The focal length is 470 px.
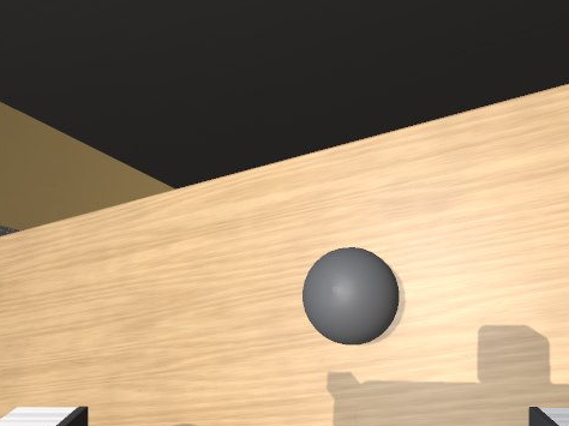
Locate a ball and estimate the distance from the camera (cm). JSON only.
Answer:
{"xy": [351, 295], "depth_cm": 29.3}

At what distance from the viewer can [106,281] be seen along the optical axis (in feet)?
1.536

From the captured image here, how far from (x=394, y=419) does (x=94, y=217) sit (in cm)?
35.2

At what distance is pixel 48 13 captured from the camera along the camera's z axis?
1.950ft

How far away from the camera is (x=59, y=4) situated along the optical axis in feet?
1.906

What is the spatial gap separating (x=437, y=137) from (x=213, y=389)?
271 mm

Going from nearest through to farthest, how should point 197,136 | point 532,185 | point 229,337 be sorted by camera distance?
1. point 532,185
2. point 229,337
3. point 197,136

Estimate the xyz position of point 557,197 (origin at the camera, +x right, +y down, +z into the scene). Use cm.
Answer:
(18.9, -1.1, 31.5)

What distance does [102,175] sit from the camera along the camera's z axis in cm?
153.6

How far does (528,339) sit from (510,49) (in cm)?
56.8

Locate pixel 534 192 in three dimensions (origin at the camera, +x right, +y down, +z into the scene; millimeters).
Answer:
(176, -14, 323)

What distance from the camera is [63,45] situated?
2.126 feet

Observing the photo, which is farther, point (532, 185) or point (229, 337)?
point (229, 337)

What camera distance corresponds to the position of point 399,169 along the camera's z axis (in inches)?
14.58

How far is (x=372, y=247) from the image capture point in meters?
0.363

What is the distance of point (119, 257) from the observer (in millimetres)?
469

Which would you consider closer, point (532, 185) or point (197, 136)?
point (532, 185)

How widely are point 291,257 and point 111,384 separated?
0.203 metres
